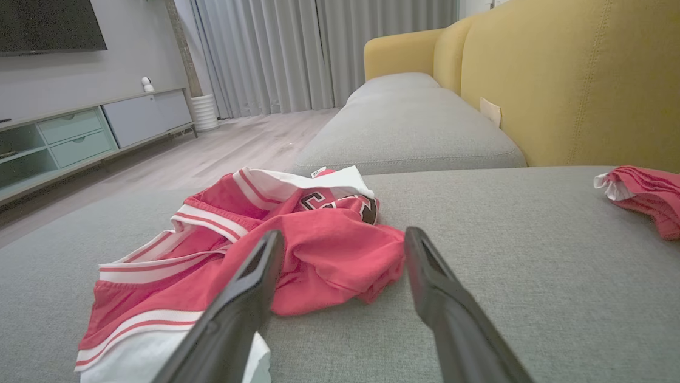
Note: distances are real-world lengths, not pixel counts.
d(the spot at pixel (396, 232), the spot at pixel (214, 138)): 10.2 ft
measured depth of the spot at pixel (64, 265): 1.1 ft
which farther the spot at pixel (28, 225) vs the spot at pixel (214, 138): the spot at pixel (214, 138)
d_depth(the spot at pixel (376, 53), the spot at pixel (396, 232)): 8.3 ft
